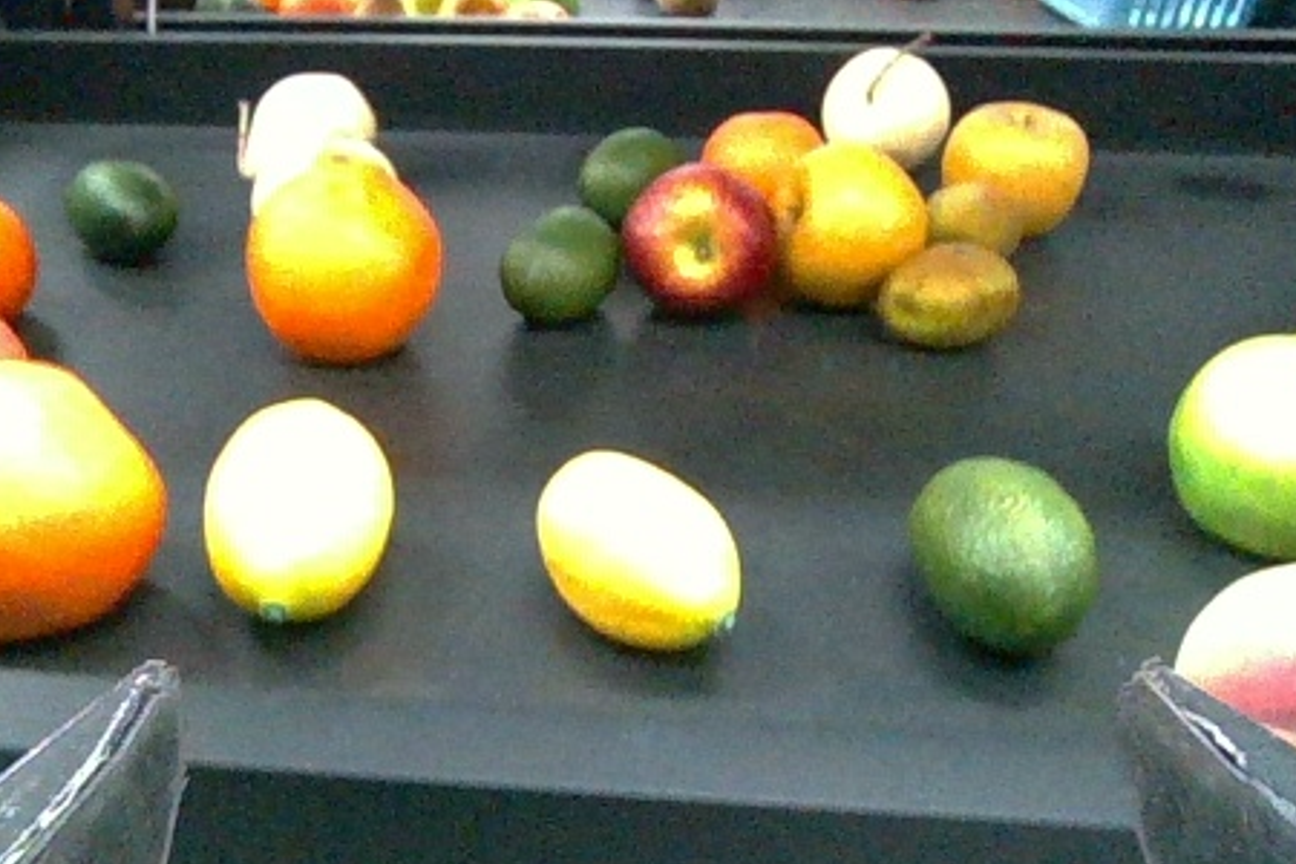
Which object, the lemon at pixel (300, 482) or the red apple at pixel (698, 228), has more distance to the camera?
red apple
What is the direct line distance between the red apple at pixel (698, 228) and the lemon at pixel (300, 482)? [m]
0.312
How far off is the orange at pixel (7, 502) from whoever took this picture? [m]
0.354
